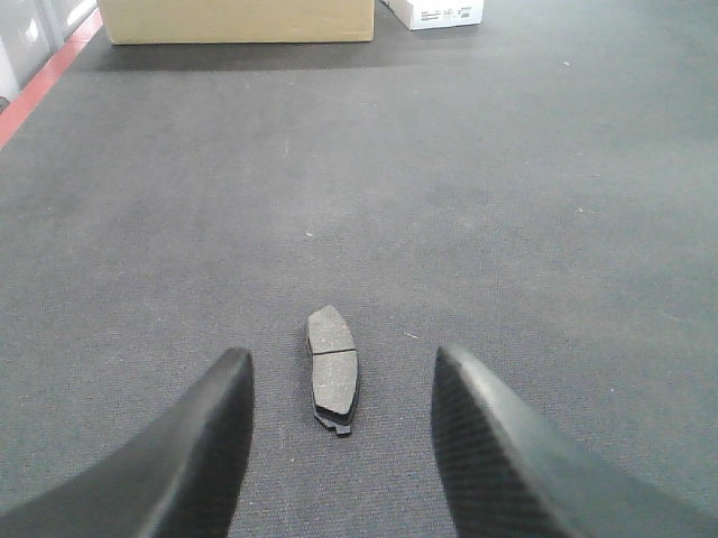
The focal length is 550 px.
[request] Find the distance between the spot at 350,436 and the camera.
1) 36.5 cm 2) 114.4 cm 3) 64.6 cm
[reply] 1) 36.5 cm
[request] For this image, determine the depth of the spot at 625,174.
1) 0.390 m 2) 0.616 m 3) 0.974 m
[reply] 2) 0.616 m
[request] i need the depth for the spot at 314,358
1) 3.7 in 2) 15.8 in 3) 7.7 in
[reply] 2) 15.8 in
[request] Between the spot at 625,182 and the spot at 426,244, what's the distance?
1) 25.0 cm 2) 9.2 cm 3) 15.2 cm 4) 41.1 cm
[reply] 1) 25.0 cm
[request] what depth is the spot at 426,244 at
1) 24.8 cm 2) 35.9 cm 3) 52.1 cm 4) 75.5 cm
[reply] 3) 52.1 cm
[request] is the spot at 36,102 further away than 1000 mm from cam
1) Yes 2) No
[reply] 2) No
